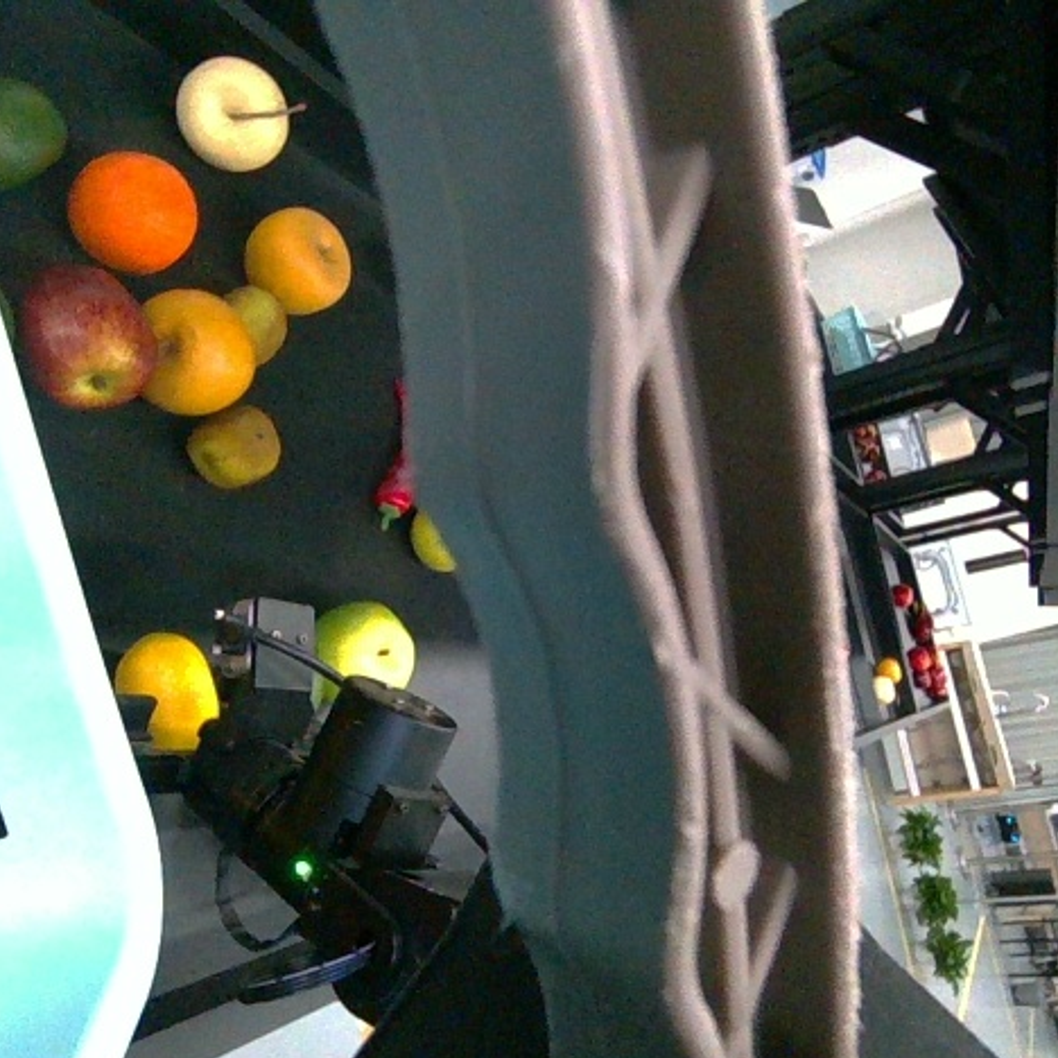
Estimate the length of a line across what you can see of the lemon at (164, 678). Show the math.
Actual span ≈ 6.1 cm
Endpoints: (138, 643), (200, 727)
Span in the image = √((200 − 138)² + (727 − 643)²) = 104 px
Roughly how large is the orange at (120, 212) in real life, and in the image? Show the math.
Actual span ≈ 7.7 cm
Endpoints: (68, 212), (197, 212)
Span in the image = 197 − 68 = 129 px
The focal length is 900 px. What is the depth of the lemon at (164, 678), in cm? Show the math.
Depth = focal length × actual span ÷ span in the image = 900 × 6.1 ÷ 104 = 52.8 cm
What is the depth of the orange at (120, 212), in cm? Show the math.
Depth = focal length × actual span ÷ span in the image = 900 × 7.7 ÷ 129 = 53.7 cm
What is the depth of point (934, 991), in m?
0.063
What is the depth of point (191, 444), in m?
0.612
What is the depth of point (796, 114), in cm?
91.9
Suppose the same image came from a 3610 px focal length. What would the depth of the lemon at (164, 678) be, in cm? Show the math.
Depth = focal length × actual span ÷ span in the image = 3610 × 6.1 ÷ 104 = 211.7 cm
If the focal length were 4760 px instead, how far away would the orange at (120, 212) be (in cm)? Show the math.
Depth = focal length × actual span ÷ span in the image = 4760 × 7.7 ÷ 129 = 284.1 cm
